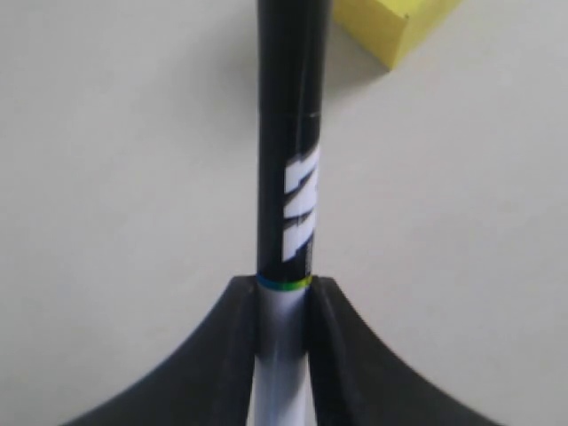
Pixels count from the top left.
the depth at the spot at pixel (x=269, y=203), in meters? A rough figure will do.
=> 0.09 meters.
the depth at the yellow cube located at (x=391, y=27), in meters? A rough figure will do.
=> 0.20 meters.
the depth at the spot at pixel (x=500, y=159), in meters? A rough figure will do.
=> 0.22 meters.
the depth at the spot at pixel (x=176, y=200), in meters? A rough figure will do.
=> 0.24 meters.
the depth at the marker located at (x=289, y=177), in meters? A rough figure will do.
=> 0.09 meters.
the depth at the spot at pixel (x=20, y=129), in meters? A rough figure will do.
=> 0.26 meters.
